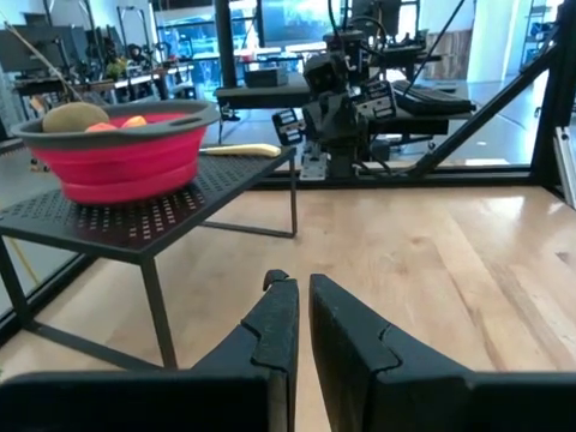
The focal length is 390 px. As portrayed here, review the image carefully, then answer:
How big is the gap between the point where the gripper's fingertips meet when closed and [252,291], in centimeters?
37.5

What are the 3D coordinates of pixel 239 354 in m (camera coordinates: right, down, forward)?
(-0.008, 0.022, 0.062)

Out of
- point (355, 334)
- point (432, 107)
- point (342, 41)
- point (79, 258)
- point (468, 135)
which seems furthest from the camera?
point (432, 107)

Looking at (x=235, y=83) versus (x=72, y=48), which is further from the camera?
(x=72, y=48)

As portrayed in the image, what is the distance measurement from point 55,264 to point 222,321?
26.9 centimetres

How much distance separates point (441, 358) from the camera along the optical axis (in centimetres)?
6.4

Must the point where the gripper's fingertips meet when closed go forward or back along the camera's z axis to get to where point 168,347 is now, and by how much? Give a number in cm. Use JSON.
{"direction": "forward", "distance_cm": 22.1}

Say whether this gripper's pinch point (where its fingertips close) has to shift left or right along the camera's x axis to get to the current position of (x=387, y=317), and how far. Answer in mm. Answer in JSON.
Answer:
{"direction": "right", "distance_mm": 101}

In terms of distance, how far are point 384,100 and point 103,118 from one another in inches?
14.96

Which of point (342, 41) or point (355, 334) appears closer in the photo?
point (355, 334)

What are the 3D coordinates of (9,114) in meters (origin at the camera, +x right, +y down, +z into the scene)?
(-3.231, -1.176, 4.279)

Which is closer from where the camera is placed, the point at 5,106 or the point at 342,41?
the point at 342,41

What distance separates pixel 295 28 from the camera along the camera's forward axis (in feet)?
4.461

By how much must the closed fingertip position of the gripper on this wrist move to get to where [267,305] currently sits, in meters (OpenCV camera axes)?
(-0.008, -0.001, -0.026)

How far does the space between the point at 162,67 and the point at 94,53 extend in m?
0.727

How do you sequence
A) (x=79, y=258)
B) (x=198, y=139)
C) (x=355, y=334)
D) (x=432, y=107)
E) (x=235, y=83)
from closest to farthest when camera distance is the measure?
(x=355, y=334) < (x=198, y=139) < (x=79, y=258) < (x=432, y=107) < (x=235, y=83)

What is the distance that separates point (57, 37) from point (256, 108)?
3.736 meters

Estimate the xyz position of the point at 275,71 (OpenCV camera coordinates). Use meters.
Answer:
(-0.043, -0.476, 1.282)

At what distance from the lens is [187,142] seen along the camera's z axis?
0.365m

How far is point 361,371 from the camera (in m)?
0.064

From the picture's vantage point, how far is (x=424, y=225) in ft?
2.023

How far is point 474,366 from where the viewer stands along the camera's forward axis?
34.9cm

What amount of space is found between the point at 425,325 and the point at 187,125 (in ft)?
0.993

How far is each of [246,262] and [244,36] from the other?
1122mm

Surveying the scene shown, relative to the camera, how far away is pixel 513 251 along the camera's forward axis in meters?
0.530

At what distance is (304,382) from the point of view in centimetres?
34.1

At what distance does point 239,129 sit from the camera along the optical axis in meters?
1.432
